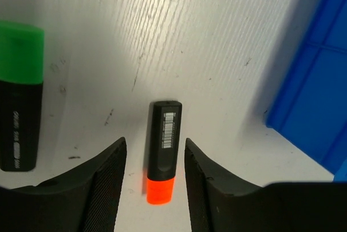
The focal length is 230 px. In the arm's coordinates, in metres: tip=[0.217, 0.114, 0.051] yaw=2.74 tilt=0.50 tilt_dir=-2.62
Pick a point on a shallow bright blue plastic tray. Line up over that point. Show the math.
Shallow bright blue plastic tray: pixel (318, 91)
Going straight down, the gripper lands at: (140, 114)
Error right in the image: about 0.141 m
Error up in the image: about 0.019 m
Image right, in the arm's axes = (cos(yaw), sin(yaw)) = (cos(2.74), sin(2.74)) = (-0.920, 0.391)
Image up, in the arm's axes = (-sin(yaw), cos(yaw)) = (-0.391, -0.920)
Move = error right * image right + error up * image up = 0.141 * (-0.920, 0.391) + 0.019 * (-0.391, -0.920) = (-0.137, 0.038) m
Goal = tip + move = (0.217, 0.114) + (-0.137, 0.038) = (0.080, 0.152) m
Length of the move = sqrt((-0.137)^2 + 0.038^2) = 0.142 m
Lined up before the move (within 0.02 m)? 0.142 >= 0.02, so no
